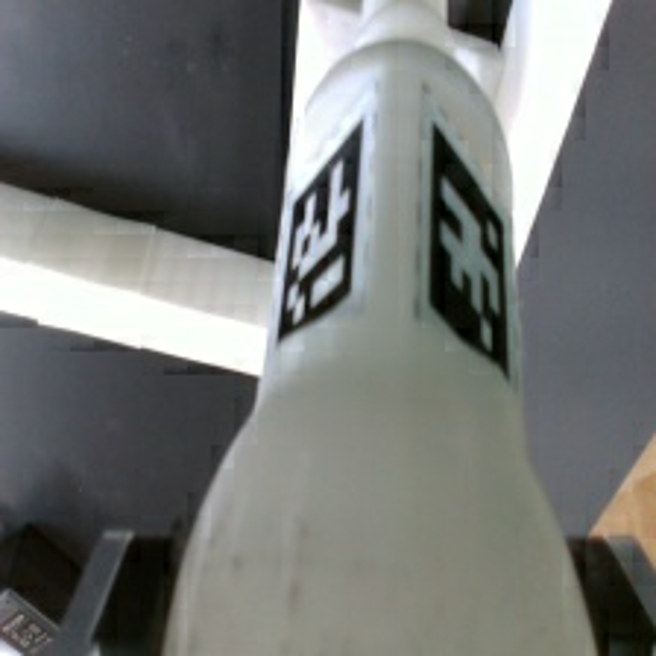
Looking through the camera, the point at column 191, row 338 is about 233 mm away.
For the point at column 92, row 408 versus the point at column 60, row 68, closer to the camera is the point at column 60, row 68.
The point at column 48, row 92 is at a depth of 213 mm.
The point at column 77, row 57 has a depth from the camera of 206 mm.
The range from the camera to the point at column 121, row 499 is 346 mm.
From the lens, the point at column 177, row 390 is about 295 mm away.
